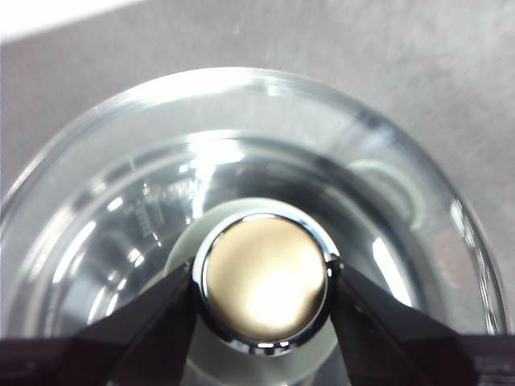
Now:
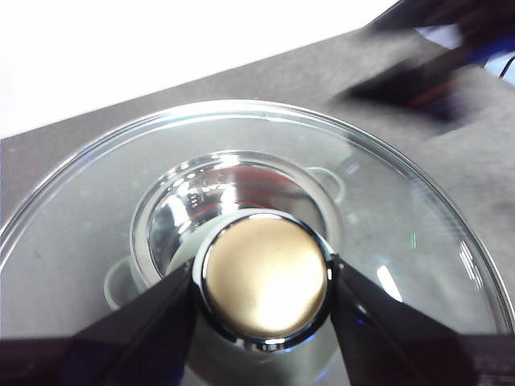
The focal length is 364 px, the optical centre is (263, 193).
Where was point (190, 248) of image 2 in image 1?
moved
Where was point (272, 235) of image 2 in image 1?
moved
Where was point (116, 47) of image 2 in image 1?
out of view
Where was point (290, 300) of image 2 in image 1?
moved
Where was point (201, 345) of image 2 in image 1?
moved
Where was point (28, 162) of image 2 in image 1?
out of view
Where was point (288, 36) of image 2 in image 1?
out of view
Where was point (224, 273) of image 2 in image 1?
moved
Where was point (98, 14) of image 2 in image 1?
out of view
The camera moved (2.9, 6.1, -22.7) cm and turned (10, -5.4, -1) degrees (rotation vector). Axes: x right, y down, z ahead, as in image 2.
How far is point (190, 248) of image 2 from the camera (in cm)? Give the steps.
Match in image 1: it moved, so can't triangulate
Estimated depth ~ 13.2 cm
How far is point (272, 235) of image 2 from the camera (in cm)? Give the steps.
Match in image 1: it moved, so can't triangulate
Estimated depth ~ 11.2 cm
